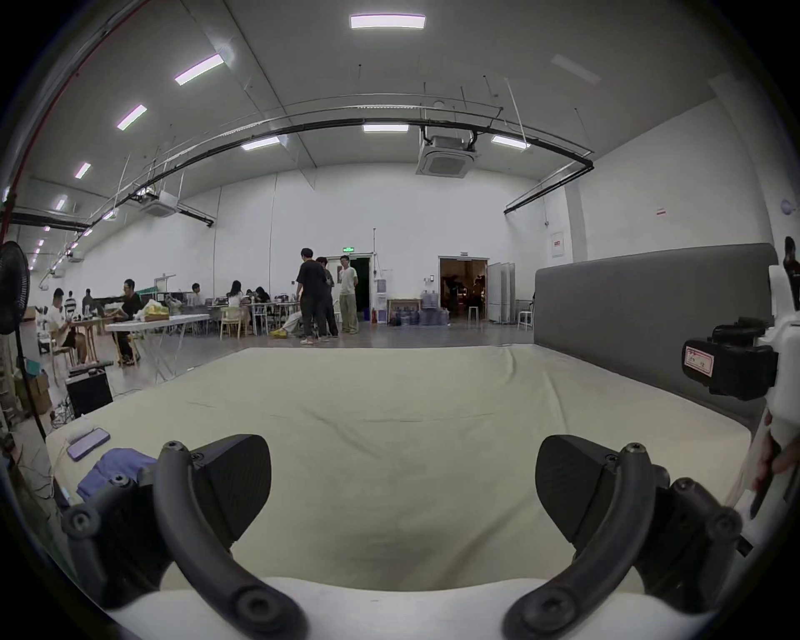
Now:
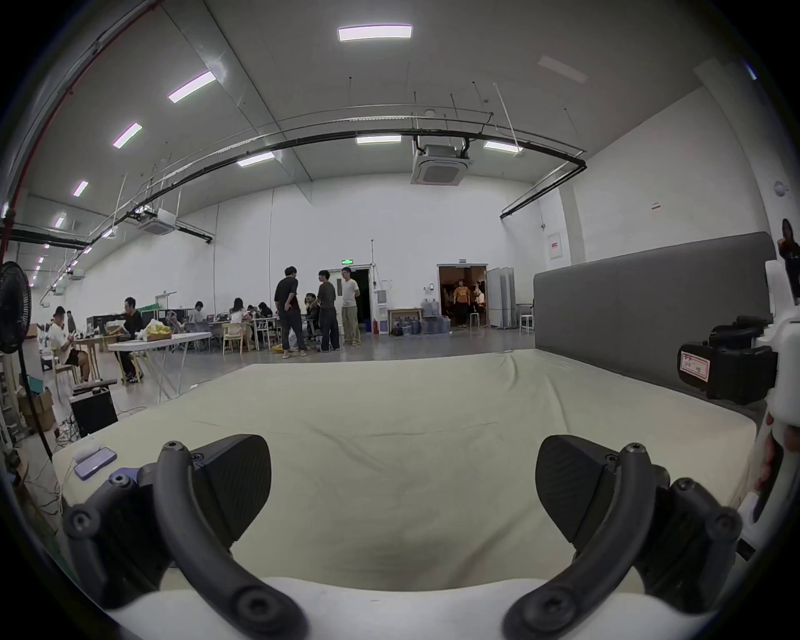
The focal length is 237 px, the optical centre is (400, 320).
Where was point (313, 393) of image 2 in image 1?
[310, 377]
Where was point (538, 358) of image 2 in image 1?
[536, 354]
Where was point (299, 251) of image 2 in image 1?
[301, 237]
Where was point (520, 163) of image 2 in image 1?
[527, 159]
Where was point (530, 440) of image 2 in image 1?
[527, 433]
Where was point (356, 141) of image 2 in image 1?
[363, 129]
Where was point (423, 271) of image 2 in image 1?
[424, 263]
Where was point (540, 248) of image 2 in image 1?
[542, 245]
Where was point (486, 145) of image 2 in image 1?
[494, 139]
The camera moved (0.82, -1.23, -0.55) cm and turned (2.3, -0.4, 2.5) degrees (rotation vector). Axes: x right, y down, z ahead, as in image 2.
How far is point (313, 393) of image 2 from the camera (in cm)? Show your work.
Same point in image 1: (310, 377)
Lens distortion: small
Without the rotation = (310, 377) rotated by (-2.3, 0.4, -2.5) degrees = (314, 391)
Shift in y = 391 - 393 = -2 px, too small to triangulate
Depth by eye: about 91.2 cm
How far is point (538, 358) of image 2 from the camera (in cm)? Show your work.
Same point in image 1: (536, 354)
Lens distortion: too large to triangulate
Depth by eye: about 117.7 cm
